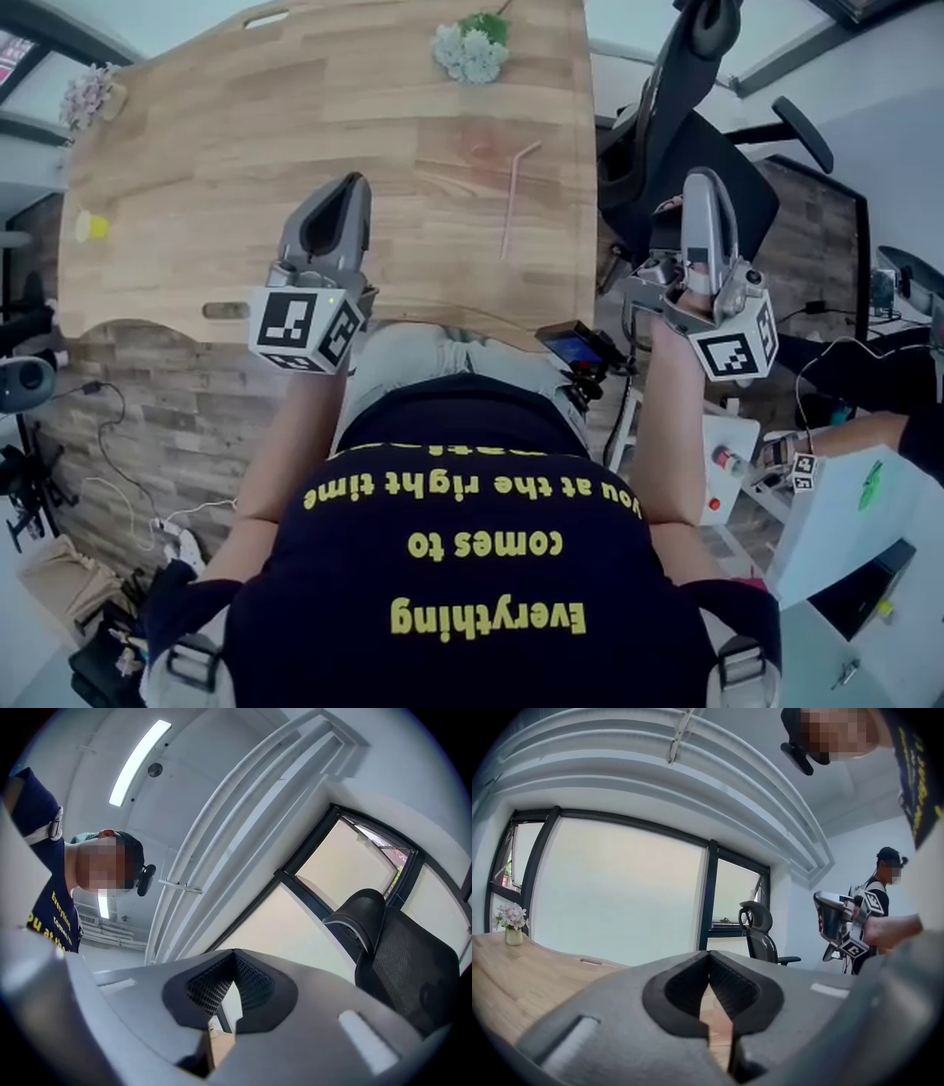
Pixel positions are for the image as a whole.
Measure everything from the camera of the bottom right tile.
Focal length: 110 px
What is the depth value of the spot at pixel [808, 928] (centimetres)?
156.4 cm

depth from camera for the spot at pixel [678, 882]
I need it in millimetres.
1024 mm

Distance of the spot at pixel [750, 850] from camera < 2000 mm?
yep

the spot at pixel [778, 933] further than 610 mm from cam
yep

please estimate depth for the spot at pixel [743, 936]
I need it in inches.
48.1 in

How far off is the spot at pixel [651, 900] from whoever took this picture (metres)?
0.908 m

